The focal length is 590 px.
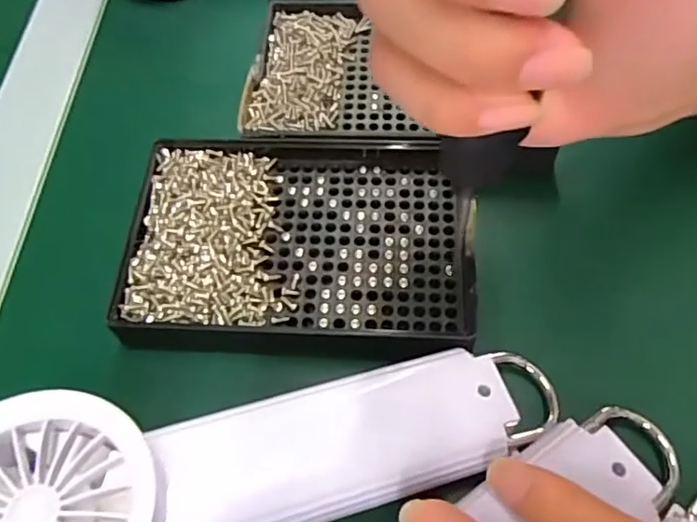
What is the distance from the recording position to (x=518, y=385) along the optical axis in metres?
0.23

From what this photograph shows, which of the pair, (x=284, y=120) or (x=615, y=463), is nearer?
(x=615, y=463)

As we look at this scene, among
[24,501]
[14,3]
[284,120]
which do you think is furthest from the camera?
[14,3]

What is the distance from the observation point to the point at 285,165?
0.862 feet

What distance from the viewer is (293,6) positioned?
0.30 meters

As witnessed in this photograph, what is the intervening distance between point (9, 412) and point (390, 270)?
0.14 m

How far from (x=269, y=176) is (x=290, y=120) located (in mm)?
31

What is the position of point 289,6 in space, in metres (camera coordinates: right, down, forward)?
(-0.030, -0.129, 0.300)

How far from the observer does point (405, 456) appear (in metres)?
0.18

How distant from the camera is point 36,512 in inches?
6.06

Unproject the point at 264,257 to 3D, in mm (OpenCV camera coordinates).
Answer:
(-34, -1, 238)

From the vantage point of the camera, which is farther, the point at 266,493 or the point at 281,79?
the point at 281,79

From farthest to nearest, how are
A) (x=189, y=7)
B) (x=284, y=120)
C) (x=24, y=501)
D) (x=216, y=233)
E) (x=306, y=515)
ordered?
(x=189, y=7), (x=284, y=120), (x=216, y=233), (x=306, y=515), (x=24, y=501)

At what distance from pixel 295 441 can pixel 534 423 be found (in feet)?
0.29

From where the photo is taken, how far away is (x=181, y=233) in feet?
0.78

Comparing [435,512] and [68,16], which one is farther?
[68,16]

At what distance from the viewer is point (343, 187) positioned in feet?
0.84

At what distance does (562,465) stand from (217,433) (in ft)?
0.35

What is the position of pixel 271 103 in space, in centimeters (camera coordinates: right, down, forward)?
(-3.5, -7.3, 27.3)

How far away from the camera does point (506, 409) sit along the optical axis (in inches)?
7.60

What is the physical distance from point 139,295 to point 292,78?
0.12 meters

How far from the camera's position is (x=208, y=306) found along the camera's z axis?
22.4cm
